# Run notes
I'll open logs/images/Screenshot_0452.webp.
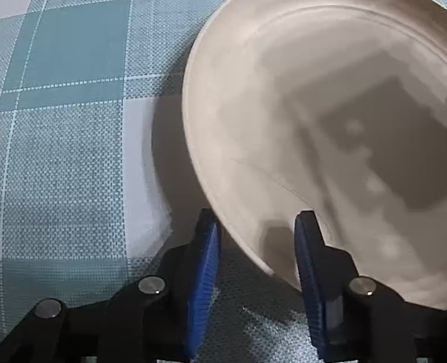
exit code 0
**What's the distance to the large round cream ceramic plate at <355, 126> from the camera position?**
19.4 cm

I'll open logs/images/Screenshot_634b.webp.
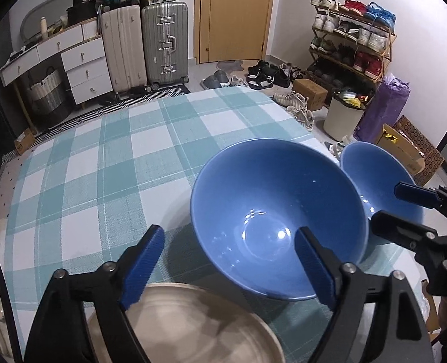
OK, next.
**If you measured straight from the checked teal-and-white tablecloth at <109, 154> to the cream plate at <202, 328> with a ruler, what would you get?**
39.4 cm

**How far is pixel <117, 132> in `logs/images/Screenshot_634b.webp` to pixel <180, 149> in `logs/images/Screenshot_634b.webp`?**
19.4 cm

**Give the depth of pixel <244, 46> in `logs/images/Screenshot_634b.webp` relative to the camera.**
238.6 cm

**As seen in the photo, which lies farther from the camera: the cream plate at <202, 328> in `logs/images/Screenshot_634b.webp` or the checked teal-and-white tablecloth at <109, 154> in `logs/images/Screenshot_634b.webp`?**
the checked teal-and-white tablecloth

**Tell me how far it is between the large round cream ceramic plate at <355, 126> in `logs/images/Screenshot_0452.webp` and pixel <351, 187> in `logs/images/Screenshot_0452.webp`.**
3.9 cm

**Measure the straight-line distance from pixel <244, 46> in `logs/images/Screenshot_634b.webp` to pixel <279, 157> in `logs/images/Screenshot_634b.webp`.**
293.8 cm

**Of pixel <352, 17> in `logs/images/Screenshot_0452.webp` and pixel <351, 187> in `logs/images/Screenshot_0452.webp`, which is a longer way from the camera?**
pixel <352, 17> in `logs/images/Screenshot_0452.webp`

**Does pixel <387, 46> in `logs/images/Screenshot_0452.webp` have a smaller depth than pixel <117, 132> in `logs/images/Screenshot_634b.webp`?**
yes

